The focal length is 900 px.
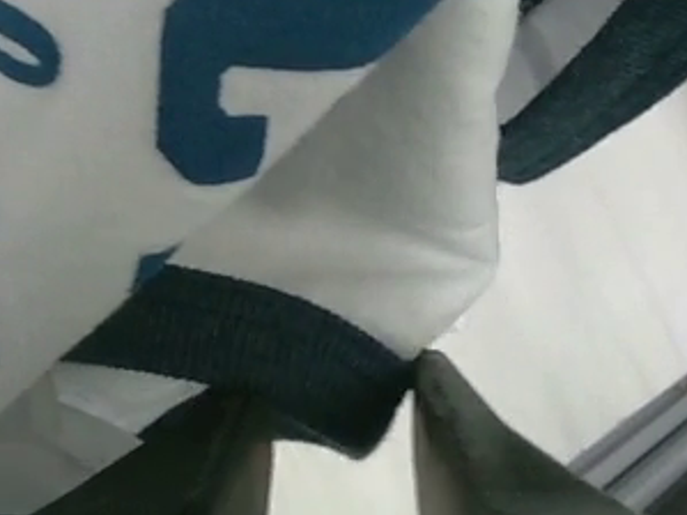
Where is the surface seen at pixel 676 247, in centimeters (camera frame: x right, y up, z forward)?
(18.4, 0.6, 49.7)

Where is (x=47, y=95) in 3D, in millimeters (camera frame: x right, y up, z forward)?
(-26, 14, 77)

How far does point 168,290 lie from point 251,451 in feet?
0.07

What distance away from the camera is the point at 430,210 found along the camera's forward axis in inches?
4.43

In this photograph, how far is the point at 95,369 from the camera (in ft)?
0.37

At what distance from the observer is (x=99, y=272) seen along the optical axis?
87 millimetres

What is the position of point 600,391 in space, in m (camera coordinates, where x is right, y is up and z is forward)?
(0.121, -0.063, 0.422)

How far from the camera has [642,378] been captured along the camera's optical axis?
443mm

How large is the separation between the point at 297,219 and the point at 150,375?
28mm

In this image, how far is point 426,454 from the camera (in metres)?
0.11

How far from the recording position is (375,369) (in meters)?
0.12

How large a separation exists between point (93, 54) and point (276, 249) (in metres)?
0.04

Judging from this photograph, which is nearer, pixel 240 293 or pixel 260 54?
pixel 260 54

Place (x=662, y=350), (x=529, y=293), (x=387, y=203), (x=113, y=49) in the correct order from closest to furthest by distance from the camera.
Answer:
(x=113, y=49) → (x=387, y=203) → (x=529, y=293) → (x=662, y=350)

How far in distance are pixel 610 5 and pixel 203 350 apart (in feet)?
0.22

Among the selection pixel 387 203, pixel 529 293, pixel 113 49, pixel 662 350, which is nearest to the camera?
pixel 113 49

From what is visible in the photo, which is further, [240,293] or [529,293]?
[529,293]

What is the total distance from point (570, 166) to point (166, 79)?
406 mm

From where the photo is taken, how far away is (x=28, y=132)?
79 mm

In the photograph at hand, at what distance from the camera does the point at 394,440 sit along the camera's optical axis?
1.113 feet

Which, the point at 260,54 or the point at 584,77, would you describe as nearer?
the point at 260,54

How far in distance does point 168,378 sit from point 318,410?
0.02 meters

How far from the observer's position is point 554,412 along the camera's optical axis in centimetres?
39.8
